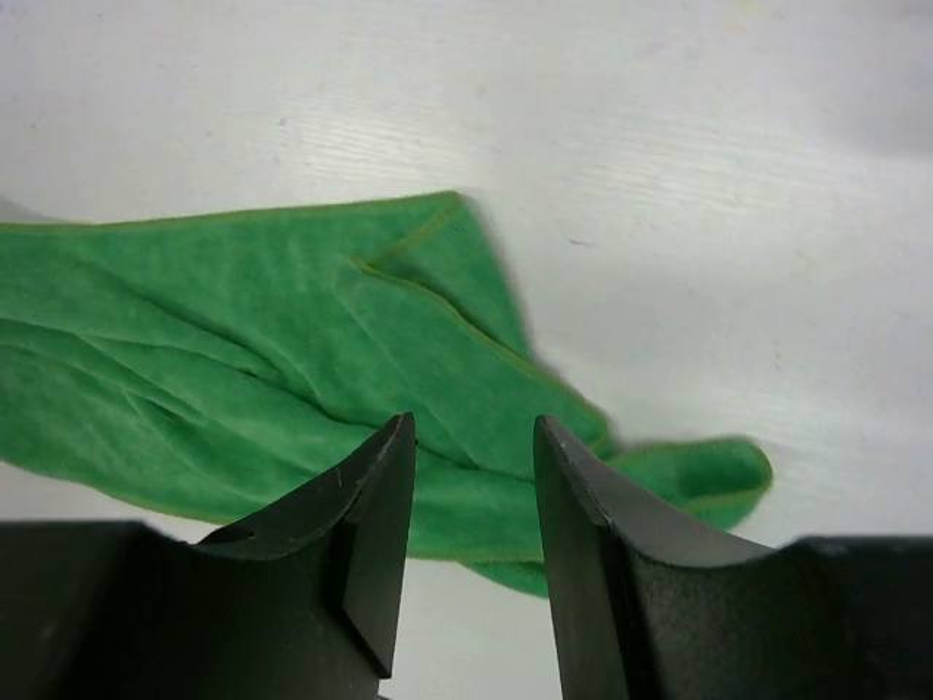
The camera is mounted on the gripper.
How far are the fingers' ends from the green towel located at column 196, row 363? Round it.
22 cm
